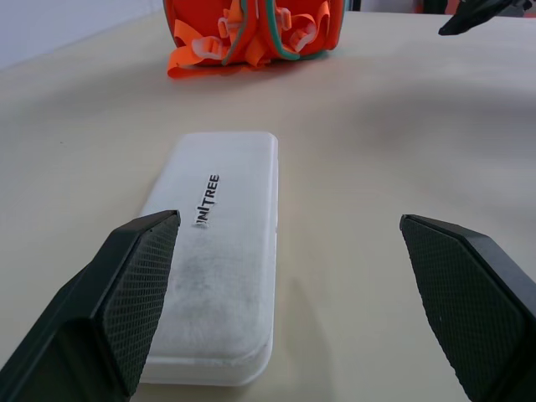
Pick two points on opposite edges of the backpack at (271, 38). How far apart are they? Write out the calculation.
True size ≈ 19.8 cm
Opposite edges: (173, 38), (338, 38)
Size in the image = 338 − 173 = 165 px
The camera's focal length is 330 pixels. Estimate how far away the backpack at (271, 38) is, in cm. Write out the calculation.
Depth = focal length × true size ÷ size in the image = 330 × 19.8 ÷ 165 = 39.6 cm
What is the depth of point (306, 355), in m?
0.129
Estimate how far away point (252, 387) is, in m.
0.119
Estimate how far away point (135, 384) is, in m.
0.068
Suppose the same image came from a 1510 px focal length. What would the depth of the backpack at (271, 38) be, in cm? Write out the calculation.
Depth = focal length × true size ÷ size in the image = 1510 × 19.8 ÷ 165 = 181.2 cm
